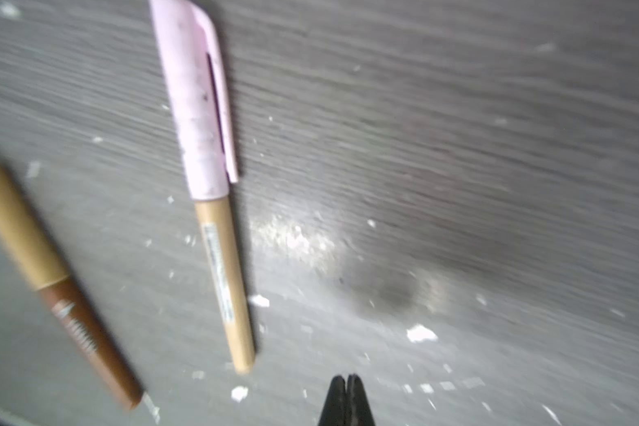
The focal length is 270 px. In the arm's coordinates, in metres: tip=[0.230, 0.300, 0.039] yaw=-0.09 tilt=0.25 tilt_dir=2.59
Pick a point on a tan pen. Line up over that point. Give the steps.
Tan pen: pixel (101, 353)
Going straight down, the gripper lands at: (367, 330)
Offset right in the picture: about -0.144 m
Offset up in the picture: about -0.030 m
Picture right, in the arm's axes = (cos(yaw), sin(yaw)) = (cos(-0.09), sin(-0.09)) = (0.996, -0.090)
Picture up, in the arm's axes = (-sin(yaw), cos(yaw)) = (0.090, 0.996)
Move = offset right * picture right + offset up * picture up = -0.144 * (0.996, -0.090) + (-0.030) * (0.090, 0.996) = (-0.146, -0.017) m
Goal = tip + move = (0.230, 0.300) + (-0.146, -0.017) = (0.084, 0.283) m
Distance to move = sqrt((-0.146)^2 + (-0.017)^2) = 0.147 m
Lined up before the move (within 0.02 m)? 0.147 >= 0.02, so no
